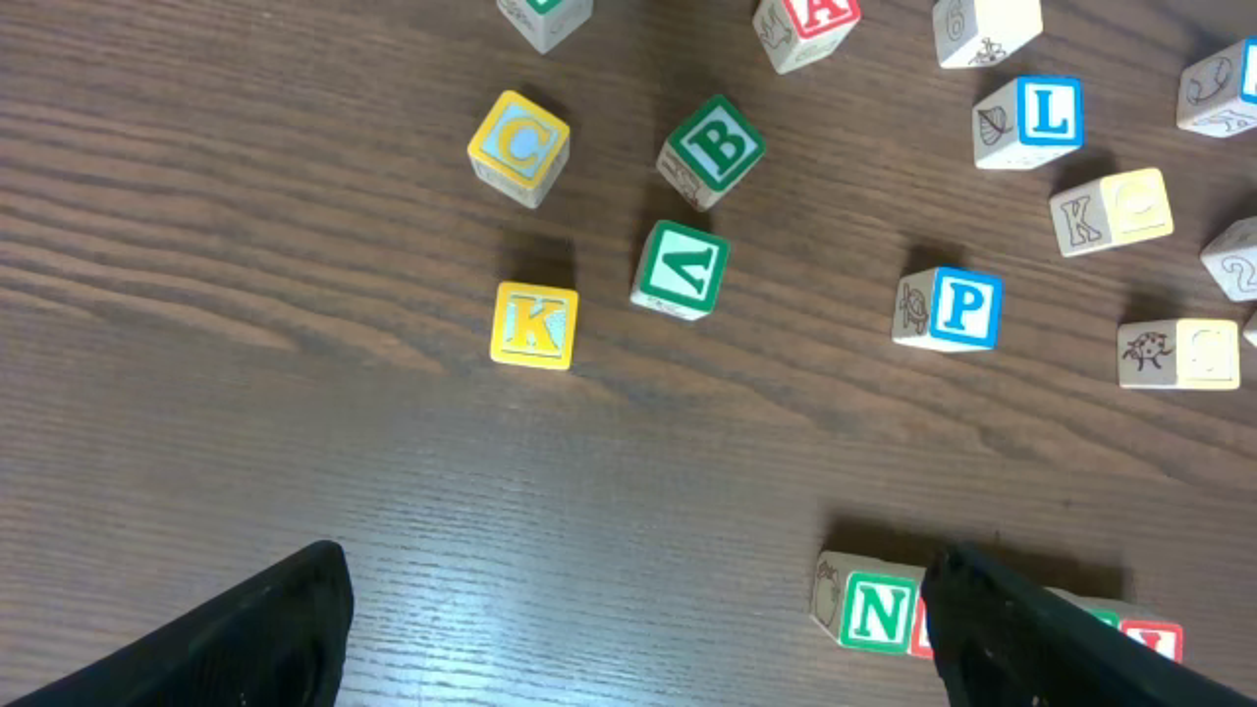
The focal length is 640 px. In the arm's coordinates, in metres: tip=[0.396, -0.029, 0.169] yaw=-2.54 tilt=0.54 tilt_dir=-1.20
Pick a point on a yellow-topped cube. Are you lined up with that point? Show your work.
Yellow-topped cube: at (535, 313)
Where the gripper would land: (573, 463)
Error right in the picture ≈ -0.017 m
Error up in the picture ≈ 0.059 m
Picture right, in the arm's axes = (cos(yaw), sin(yaw)) = (cos(-2.54), sin(-2.54)) = (-0.824, -0.566)
Picture up, in the arm's axes = (-sin(yaw), cos(yaw)) = (0.566, -0.824)
Move = error right × picture right + error up × picture up = -0.017 × (-0.824, -0.566) + 0.059 × (0.566, -0.824) = (0.047, -0.039) m
New position = tip + move = (0.396, -0.029) + (0.047, -0.039) = (0.443, -0.068) m
Length of the move = √(0.047² + (-0.039)²) = 0.061 m
Lined up (within 0.02 m)? 0.061 ≥ 0.02, so no
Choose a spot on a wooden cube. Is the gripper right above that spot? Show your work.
Wooden cube: at (1028, 118)
Where the gripper would land: (573, 463)
Error right in the picture ≈ 0.188 m
Error up in the picture ≈ 0.146 m
Picture right, in the arm's axes = (cos(yaw), sin(yaw)) = (cos(-2.54), sin(-2.54)) = (-0.824, -0.566)
Picture up, in the arm's axes = (-sin(yaw), cos(yaw)) = (0.566, -0.824)
Move = error right × picture right + error up × picture up = 0.188 × (-0.824, -0.566) + 0.146 × (0.566, -0.824) = (-0.072, -0.227) m
New position = tip + move = (0.396, -0.029) + (-0.072, -0.227) = (0.324, -0.256) m
Length of the move = √((-0.072)² + (-0.227)²) = 0.238 m
Lined up (within 0.02 m)? 0.238 ≥ 0.02, so no
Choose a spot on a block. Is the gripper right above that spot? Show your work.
Block: at (521, 144)
Where the gripper would land: (573, 463)
Error right in the picture ≈ -0.024 m
Error up in the picture ≈ 0.123 m
Picture right, in the arm's axes = (cos(yaw), sin(yaw)) = (cos(-2.54), sin(-2.54)) = (-0.824, -0.566)
Picture up, in the arm's axes = (-sin(yaw), cos(yaw)) = (0.566, -0.824)
Move = error right × picture right + error up × picture up = -0.024 × (-0.824, -0.566) + 0.123 × (0.566, -0.824) = (0.089, -0.088) m
New position = tip + move = (0.396, -0.029) + (0.089, -0.088) = (0.485, -0.117) m
Length of the move = √(0.089² + (-0.088)²) = 0.125 m
Lined up (within 0.02 m)? 0.125 ≥ 0.02, so no
